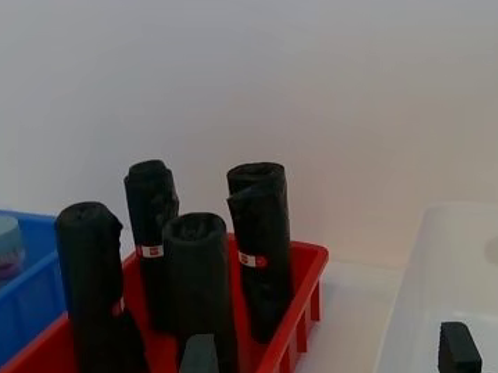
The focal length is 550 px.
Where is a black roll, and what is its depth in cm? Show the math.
Location: (257, 185)
Opposite edges: (238, 254), (289, 250)
Apparent size = sqrt((289 - 238)**2 + (254 - 250)**2) = 51 px
True size ~ 4.3 cm
Depth = focal length * true size / apparent size = 550 * 4.3 / 51 = 46.4 cm
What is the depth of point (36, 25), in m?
0.623
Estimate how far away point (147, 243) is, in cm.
46.3
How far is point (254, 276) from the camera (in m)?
0.456
